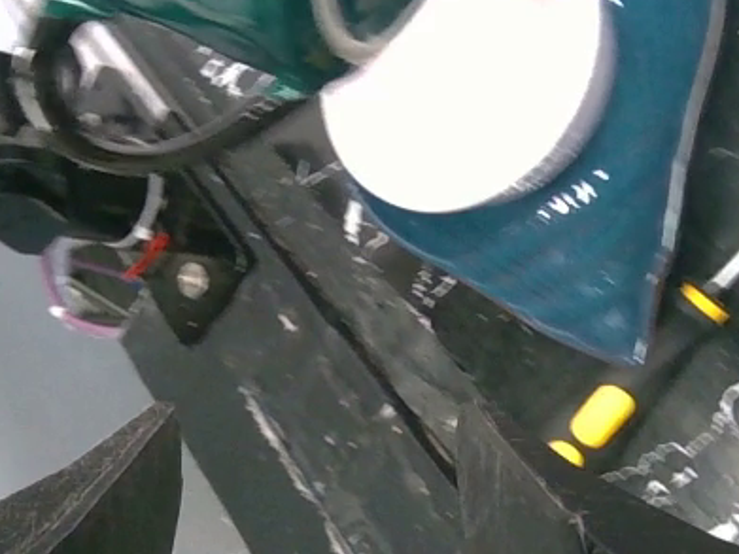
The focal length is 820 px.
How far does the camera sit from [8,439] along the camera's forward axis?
1.886ft

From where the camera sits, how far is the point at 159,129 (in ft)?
1.625

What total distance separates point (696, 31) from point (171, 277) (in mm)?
306

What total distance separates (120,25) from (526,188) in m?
0.349

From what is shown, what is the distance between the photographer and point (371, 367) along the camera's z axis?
0.385m

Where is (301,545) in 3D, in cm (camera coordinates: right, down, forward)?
(-3.4, 13.1, 39.4)

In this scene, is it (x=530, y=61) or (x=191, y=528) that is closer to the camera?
(x=530, y=61)

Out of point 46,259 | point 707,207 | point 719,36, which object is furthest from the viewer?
point 46,259

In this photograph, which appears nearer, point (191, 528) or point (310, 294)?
point (310, 294)

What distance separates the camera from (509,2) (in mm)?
280

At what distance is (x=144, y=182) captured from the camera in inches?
18.48

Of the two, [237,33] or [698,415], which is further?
[698,415]

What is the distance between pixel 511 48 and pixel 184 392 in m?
0.274

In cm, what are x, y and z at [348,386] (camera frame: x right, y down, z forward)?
(-1.0, 5.2, 39.0)

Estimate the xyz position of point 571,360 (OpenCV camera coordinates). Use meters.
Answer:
(0.077, 0.032, 0.318)

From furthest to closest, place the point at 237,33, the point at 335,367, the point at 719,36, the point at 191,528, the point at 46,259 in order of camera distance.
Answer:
the point at 46,259 > the point at 191,528 > the point at 335,367 > the point at 719,36 > the point at 237,33

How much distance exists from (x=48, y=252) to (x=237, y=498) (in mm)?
243

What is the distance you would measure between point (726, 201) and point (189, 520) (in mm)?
316

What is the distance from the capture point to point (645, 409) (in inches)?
11.70

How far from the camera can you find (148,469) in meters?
0.119

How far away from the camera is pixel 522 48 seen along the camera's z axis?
10.85 inches

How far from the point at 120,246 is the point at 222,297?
91 mm

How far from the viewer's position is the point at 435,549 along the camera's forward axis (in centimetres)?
35.1
